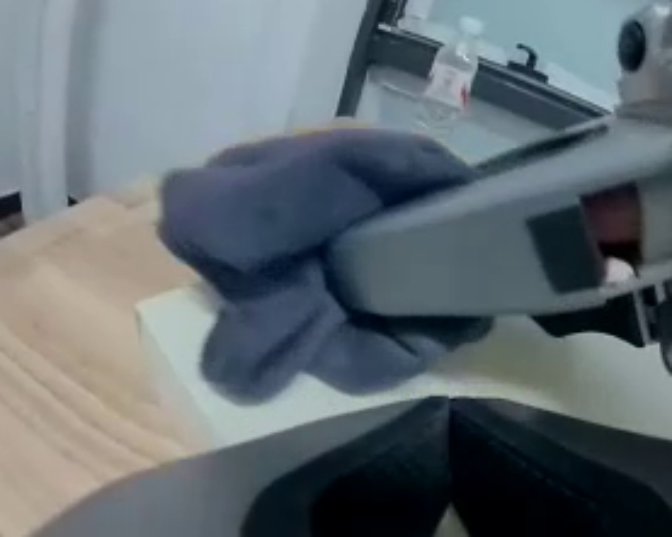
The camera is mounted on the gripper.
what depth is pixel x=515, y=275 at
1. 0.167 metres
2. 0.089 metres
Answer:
2. 0.089 metres
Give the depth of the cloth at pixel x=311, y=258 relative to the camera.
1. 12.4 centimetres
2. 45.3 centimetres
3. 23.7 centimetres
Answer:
1. 12.4 centimetres
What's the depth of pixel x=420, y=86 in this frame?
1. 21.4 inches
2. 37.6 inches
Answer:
2. 37.6 inches
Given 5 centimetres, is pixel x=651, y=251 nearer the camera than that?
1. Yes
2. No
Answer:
2. No
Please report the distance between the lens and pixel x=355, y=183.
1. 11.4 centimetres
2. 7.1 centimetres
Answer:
1. 11.4 centimetres
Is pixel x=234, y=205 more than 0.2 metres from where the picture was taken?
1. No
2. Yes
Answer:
1. No
